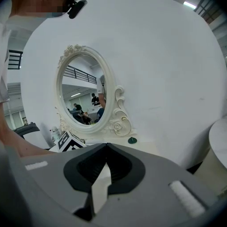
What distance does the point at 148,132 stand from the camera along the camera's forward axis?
0.441 m

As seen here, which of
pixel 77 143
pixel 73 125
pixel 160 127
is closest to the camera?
pixel 77 143

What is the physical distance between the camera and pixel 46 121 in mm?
647

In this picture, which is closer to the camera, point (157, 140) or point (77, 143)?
point (77, 143)

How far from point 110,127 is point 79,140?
0.282m

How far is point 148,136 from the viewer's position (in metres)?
0.449

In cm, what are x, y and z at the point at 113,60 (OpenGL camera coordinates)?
(0.5, 31.9, -33.6)

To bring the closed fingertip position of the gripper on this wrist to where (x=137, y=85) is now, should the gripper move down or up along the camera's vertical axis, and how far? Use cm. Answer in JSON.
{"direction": "up", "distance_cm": 21.0}

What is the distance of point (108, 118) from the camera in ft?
1.393

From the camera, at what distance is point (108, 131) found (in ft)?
1.523

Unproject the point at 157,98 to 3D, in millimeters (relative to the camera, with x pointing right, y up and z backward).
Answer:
(268, 87, -367)

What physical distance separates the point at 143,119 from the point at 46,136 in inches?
54.83

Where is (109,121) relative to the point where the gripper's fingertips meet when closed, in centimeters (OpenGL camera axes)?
(-0.7, -0.1, -33.0)

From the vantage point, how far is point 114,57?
0.331 meters

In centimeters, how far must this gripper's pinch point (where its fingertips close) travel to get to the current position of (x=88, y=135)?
45.9

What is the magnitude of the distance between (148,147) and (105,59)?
632 mm

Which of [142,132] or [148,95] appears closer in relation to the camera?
[148,95]

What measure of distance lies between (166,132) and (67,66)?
0.937m

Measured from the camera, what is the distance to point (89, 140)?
0.448 metres

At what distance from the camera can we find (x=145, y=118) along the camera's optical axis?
0.421 metres

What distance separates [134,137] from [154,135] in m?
0.156

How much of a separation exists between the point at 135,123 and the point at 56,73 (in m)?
0.764

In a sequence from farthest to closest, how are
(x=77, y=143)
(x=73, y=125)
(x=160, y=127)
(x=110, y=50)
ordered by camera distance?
(x=73, y=125) → (x=160, y=127) → (x=110, y=50) → (x=77, y=143)

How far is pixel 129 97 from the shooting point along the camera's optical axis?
388mm

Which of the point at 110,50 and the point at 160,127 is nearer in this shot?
the point at 110,50

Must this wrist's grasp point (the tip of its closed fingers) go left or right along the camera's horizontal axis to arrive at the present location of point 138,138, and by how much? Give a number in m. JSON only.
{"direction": "right", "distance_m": 0.178}

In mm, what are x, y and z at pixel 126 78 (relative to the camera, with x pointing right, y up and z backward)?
(76, 200, -360)
